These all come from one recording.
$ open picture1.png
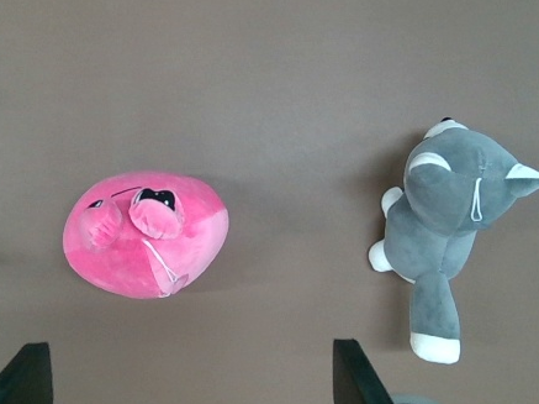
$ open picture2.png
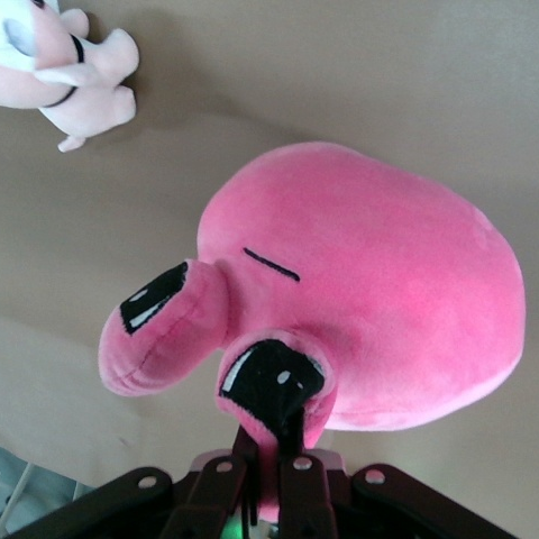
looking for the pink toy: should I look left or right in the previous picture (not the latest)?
left
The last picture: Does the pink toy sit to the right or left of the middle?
right
